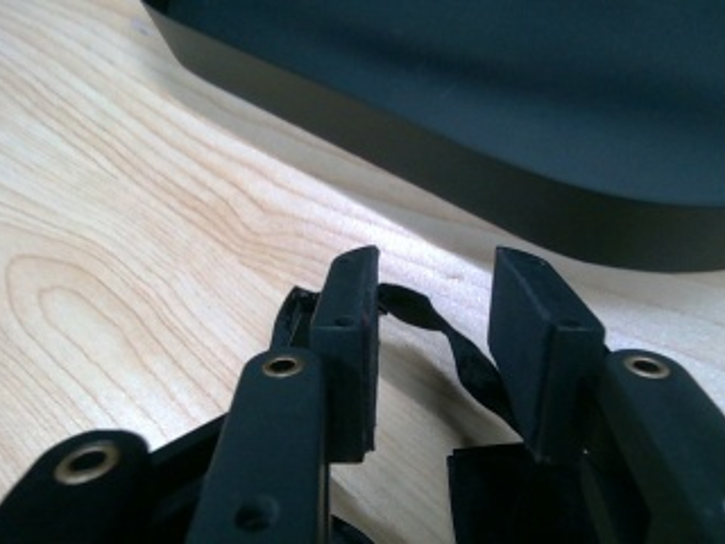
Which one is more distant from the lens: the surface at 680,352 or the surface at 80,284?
the surface at 80,284

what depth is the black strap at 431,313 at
13.4 cm

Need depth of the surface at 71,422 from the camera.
14.0 cm

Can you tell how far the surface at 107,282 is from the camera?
16.3 cm

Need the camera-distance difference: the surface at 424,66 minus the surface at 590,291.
5.3 cm

